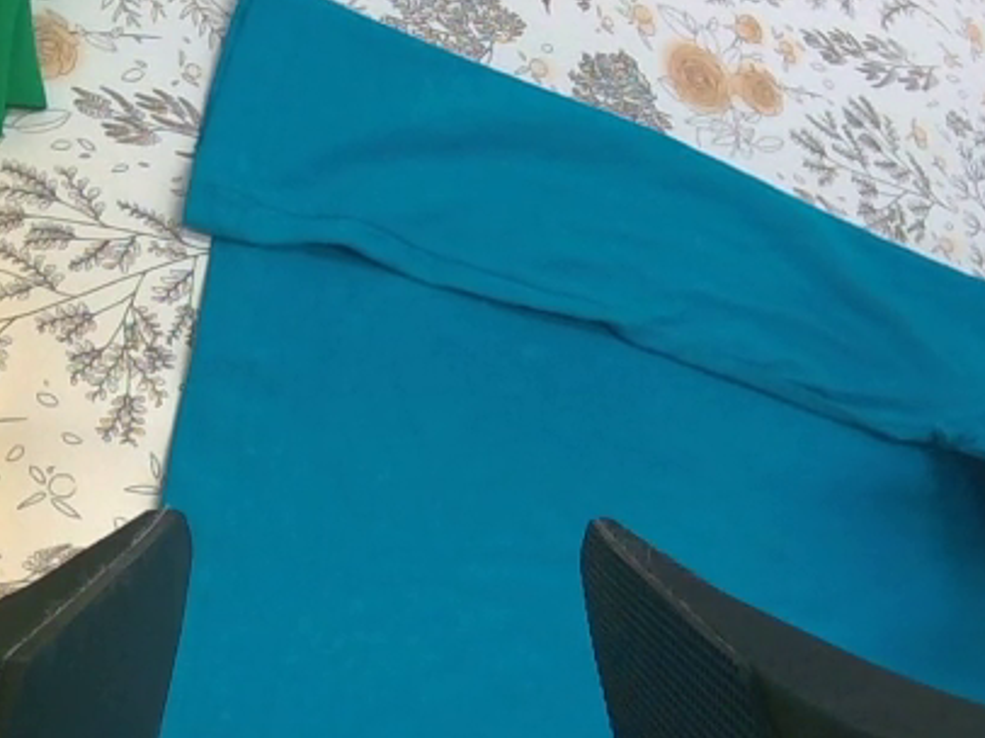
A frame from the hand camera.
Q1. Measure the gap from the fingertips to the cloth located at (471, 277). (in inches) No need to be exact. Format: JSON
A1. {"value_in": 10}

